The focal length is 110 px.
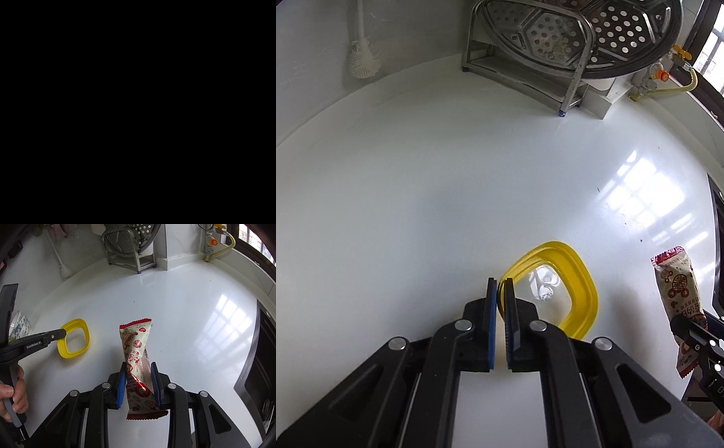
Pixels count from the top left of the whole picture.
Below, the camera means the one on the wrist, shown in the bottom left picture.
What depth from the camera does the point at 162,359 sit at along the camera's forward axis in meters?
0.161

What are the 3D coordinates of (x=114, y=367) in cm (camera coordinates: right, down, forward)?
(-3.9, 4.2, 16.5)

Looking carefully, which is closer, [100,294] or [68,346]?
[68,346]

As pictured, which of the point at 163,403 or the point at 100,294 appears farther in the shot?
the point at 100,294

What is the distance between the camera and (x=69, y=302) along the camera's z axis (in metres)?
0.286

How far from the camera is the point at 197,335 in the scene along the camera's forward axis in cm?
17.1

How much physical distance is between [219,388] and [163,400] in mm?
132

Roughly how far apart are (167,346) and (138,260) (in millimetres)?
269

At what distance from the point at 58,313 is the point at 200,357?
406mm

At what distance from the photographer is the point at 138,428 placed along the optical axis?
0.116 meters

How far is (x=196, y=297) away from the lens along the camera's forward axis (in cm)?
21.6

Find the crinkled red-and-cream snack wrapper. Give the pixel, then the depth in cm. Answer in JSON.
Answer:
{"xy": [138, 362], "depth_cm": 10.5}

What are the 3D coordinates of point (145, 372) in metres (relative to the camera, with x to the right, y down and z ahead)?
(0.007, 0.031, 0.103)

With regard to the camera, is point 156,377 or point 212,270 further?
point 212,270

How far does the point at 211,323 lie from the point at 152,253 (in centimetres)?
24.0

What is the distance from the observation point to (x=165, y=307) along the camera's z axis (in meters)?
0.211

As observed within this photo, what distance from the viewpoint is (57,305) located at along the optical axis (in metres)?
0.299

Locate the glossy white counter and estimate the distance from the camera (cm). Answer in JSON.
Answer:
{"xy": [172, 301], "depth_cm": 21.6}

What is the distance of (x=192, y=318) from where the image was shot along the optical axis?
7.45 inches
